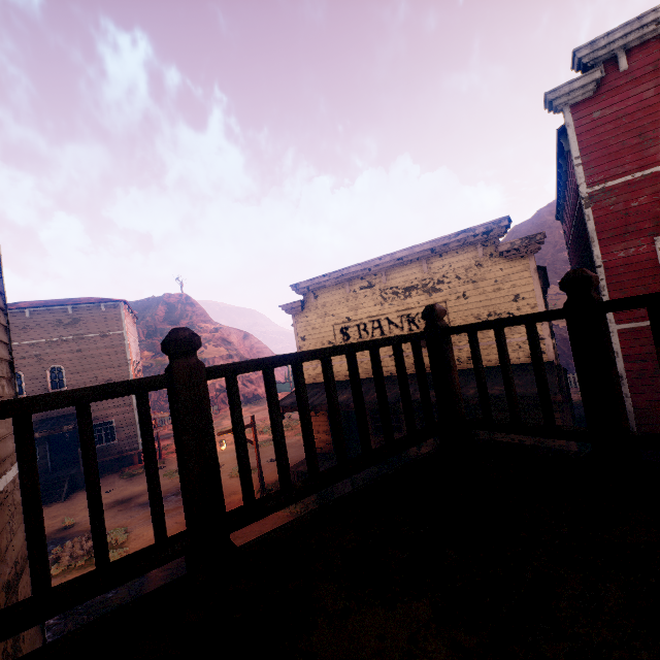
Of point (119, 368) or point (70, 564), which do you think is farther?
point (119, 368)

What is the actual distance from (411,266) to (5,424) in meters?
11.6

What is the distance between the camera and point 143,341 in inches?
2191

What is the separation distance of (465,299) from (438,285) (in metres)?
1.08

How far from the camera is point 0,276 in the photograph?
4.16 m

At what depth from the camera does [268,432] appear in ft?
83.2

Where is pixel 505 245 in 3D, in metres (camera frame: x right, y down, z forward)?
(5.55, -2.65, 10.41)

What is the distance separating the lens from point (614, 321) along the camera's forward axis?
935cm

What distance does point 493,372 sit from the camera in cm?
1052

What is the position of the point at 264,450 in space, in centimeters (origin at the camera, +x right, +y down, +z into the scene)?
(-416, 763, 2097)

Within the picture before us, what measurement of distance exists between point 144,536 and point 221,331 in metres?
50.5

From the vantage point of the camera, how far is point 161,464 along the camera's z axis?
2114cm

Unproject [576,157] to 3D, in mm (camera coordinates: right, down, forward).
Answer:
(7210, -5042, 9633)

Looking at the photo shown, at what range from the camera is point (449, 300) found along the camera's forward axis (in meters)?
11.8

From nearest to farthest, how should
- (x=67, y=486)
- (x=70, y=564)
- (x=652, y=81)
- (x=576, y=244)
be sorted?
(x=652, y=81) < (x=70, y=564) < (x=576, y=244) < (x=67, y=486)

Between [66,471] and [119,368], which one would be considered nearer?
[66,471]

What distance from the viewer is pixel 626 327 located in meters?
9.22

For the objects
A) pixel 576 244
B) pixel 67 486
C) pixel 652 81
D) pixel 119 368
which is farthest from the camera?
pixel 119 368

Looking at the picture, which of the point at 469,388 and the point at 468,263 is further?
the point at 468,263

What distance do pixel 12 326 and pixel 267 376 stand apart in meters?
26.3

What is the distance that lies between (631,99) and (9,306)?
100.0ft

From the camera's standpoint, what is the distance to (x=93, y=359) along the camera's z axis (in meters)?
21.6

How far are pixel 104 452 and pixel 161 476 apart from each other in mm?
5457
